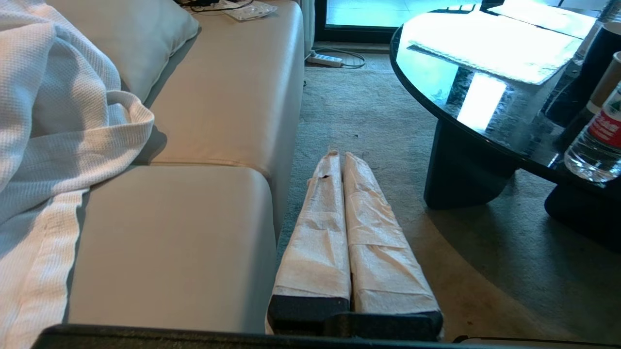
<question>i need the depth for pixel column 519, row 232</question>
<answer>It's 92.0 centimeters away.</answer>
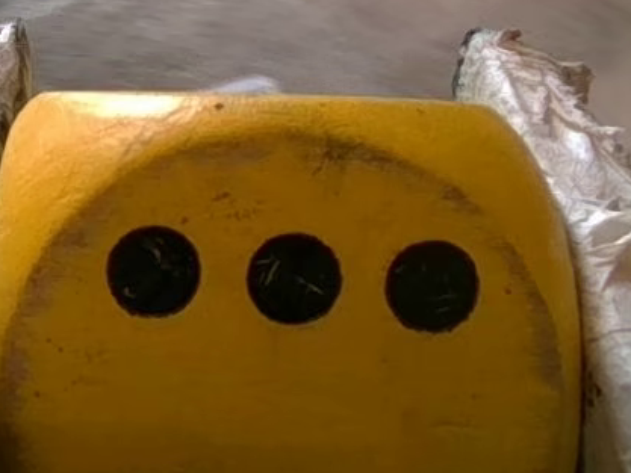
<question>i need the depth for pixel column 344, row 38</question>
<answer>It's 101.2 centimeters away.</answer>
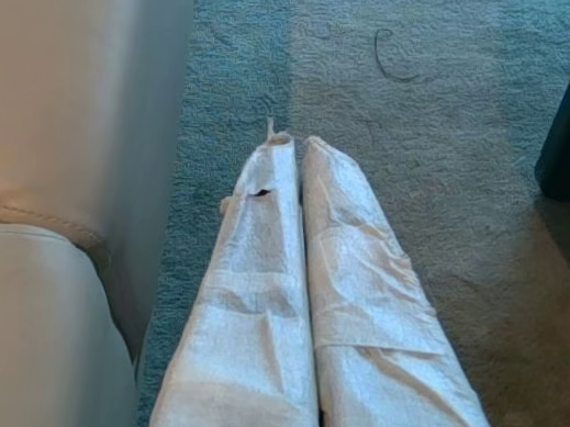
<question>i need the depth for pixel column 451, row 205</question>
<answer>It's 86.0 centimeters away.</answer>
